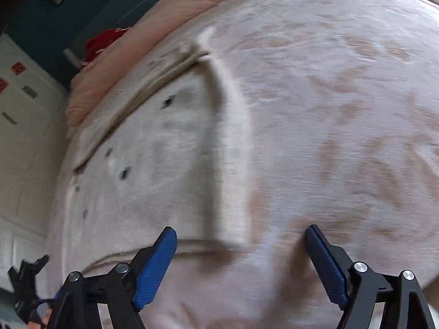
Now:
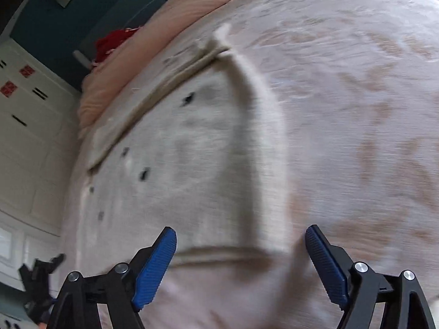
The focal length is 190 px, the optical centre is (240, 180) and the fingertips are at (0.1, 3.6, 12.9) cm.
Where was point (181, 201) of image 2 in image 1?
[156, 199]
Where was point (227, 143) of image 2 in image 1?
[198, 144]
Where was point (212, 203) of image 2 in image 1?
[182, 200]
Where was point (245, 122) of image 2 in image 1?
[213, 124]
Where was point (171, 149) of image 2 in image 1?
[150, 150]
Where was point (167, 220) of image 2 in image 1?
[145, 217]
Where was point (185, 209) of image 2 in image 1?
[159, 206]
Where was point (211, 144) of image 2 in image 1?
[184, 145]
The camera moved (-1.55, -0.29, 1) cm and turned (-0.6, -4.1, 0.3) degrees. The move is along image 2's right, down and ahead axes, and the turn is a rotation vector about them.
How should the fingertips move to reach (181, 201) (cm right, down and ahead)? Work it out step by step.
In image 1: (156, 199)
Lens distortion: too large to triangulate
Depth by eye ≈ 16.1 cm
Right of the camera ≈ -5.2 cm
Down from the camera ≈ 1.9 cm
From the fingertips = (right, down, depth) − fingertips = (-5.2, 1.9, 16.1) − (0.1, 3.6, 12.9) = (-5.3, -1.7, 3.2) cm
Between the fingers? no
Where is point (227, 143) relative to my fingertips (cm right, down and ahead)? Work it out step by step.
In image 1: (198, 144)
Lens distortion: too large to triangulate
Depth by eye ≈ 15.7 cm
Right of the camera = (x − centre x) × depth ÷ focal length = (227 − 240) × 15.7 ÷ 190 = -1.1 cm
Down from the camera = (y − centre y) × depth ÷ focal length = (143 − 180) × 15.7 ÷ 190 = -3.1 cm
From the fingertips = (right, down, depth) − fingertips = (-1.1, -3.1, 15.7) − (0.1, 3.6, 12.9) = (-1.2, -6.7, 2.8) cm
Between the fingers? no
